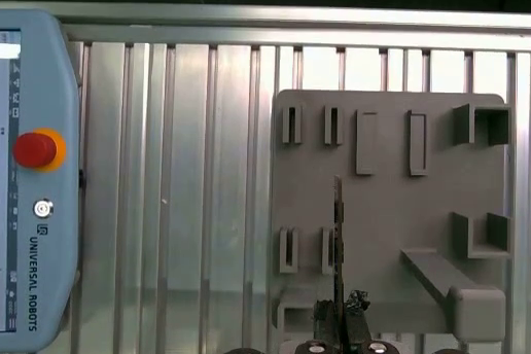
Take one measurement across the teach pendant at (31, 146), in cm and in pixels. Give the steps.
True span ~ 29.1 cm
Endpoints: (31, 10), (31, 352)
Apparent span = 352 - 10 = 342 px
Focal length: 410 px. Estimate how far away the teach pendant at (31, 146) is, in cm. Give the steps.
Depth = focal length * true span / apparent span = 410 * 29.1 / 342 = 34.9 cm
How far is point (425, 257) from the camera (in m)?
0.343
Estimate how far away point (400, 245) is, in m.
0.365
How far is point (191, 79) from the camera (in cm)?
37.6
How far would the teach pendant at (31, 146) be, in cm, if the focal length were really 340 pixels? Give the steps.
Depth = focal length * true span / apparent span = 340 * 29.1 / 342 = 28.9 cm
